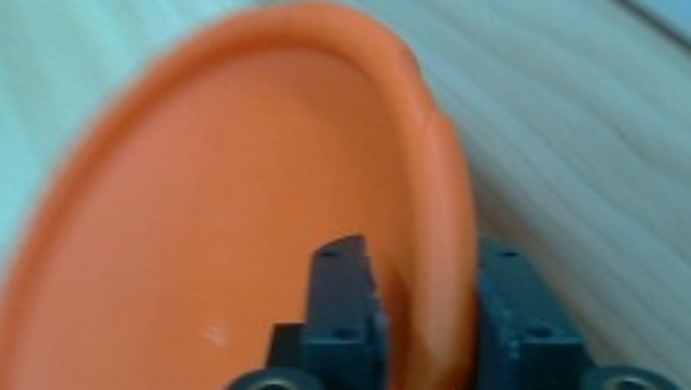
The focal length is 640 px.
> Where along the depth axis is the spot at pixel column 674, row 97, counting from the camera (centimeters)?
17.1 cm
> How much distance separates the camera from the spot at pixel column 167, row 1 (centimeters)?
25.1 cm
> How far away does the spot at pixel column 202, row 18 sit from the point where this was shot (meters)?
0.239 m
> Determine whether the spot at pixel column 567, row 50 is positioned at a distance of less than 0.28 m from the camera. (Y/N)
Y
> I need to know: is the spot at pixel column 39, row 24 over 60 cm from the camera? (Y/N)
N
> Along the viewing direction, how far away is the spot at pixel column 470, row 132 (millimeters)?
182 mm
